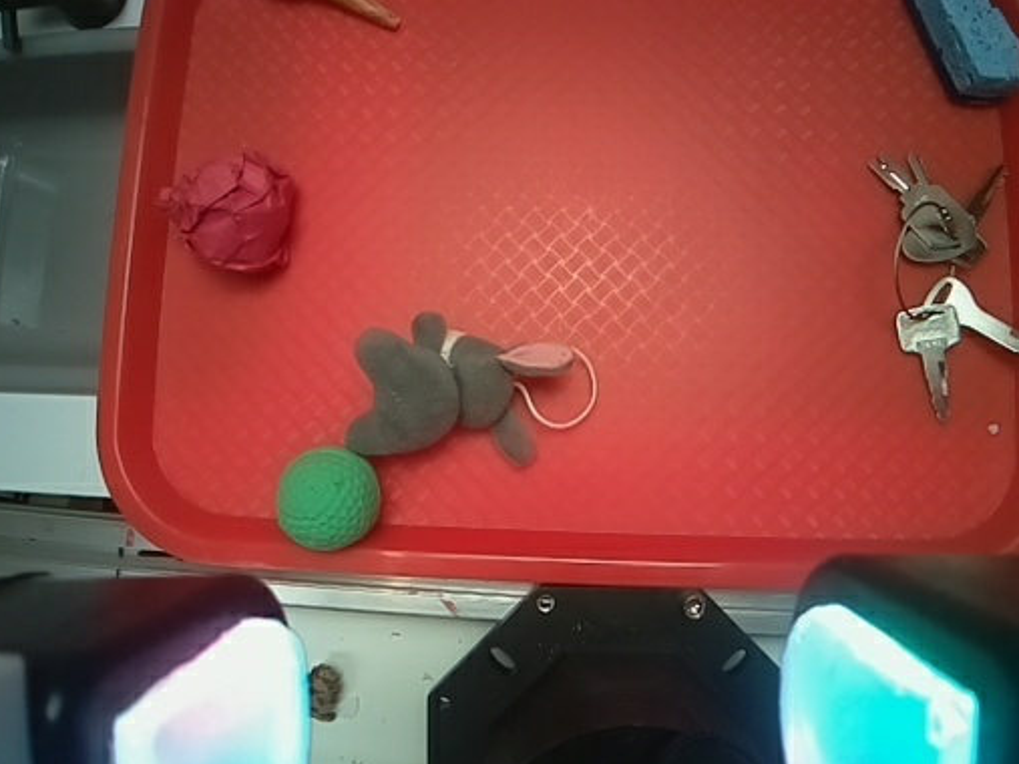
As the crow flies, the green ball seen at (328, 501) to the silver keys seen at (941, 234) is 28.4 cm.
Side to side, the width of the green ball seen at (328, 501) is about 4.0 cm.
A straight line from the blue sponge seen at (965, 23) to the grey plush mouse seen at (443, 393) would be 28.2 cm long.
